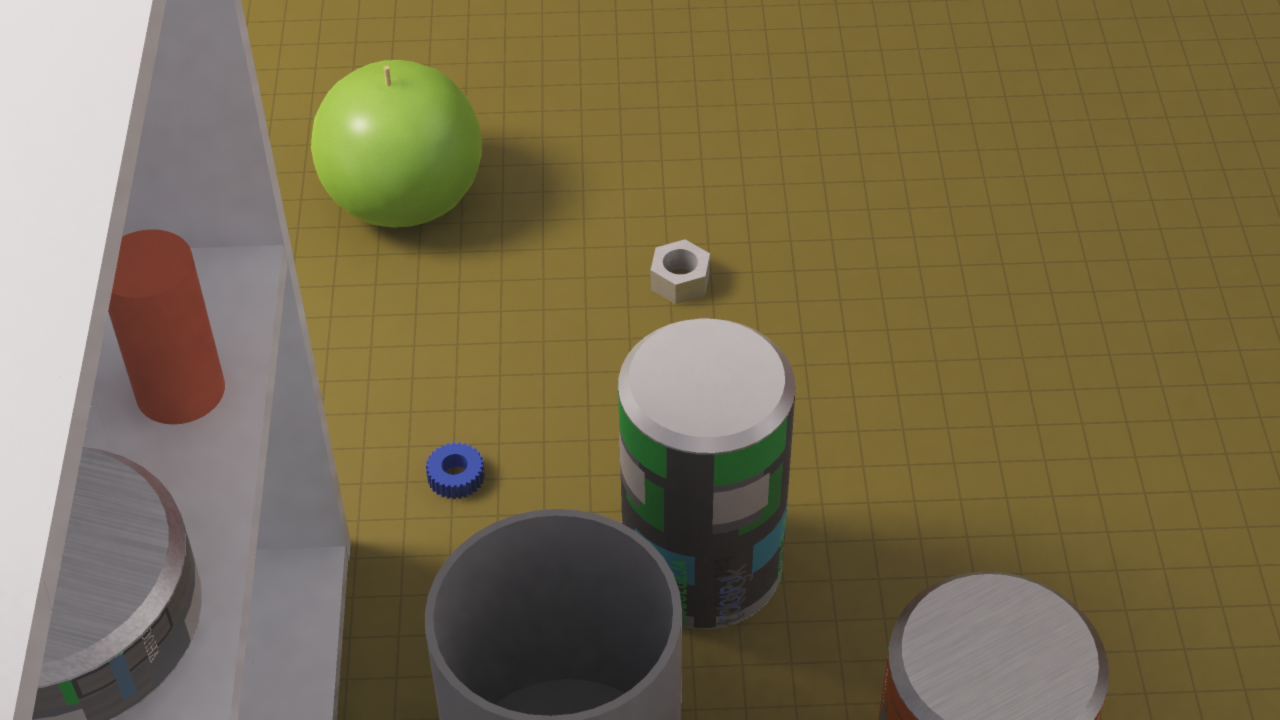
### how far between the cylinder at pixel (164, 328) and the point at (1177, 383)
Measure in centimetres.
48.2 centimetres.

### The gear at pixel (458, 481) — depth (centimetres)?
85.4 centimetres.

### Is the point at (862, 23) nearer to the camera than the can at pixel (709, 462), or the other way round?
The can at pixel (709, 462).

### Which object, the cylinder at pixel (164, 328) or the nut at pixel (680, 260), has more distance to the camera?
The nut.

